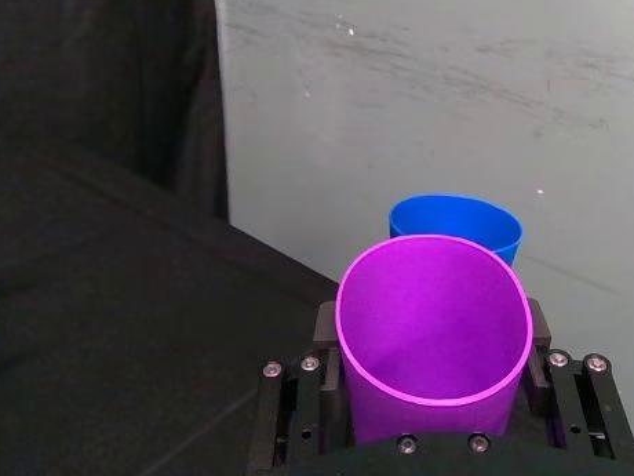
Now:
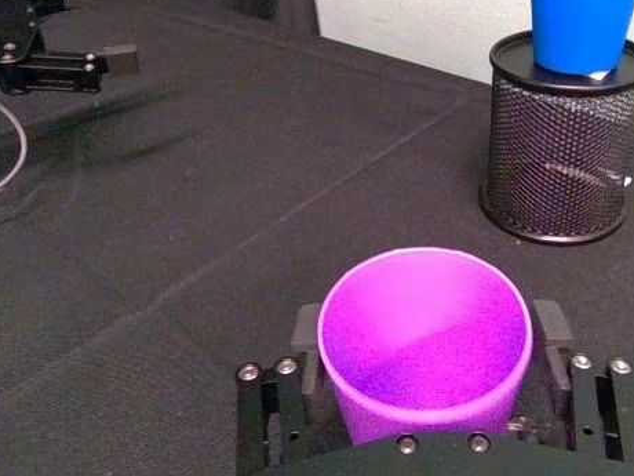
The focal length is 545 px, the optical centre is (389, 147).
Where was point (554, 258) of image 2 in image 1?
out of view
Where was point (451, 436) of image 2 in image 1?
on the gripper
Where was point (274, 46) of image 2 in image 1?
[160, 225]
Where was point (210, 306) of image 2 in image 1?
out of view
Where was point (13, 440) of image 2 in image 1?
out of view
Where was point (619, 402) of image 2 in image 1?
on the gripper
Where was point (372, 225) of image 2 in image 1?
out of view
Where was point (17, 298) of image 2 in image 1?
out of view
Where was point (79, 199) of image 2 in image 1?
out of view
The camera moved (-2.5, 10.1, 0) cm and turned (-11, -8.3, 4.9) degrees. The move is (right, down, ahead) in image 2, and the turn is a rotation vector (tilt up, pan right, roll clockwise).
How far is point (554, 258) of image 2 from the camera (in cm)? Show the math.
In image 1: out of view, so can't triangulate
Depth by eye: about 30.0 cm
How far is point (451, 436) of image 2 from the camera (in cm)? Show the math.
In image 1: it moves with the camera, so can't triangulate
Depth by eye: about 10.3 cm
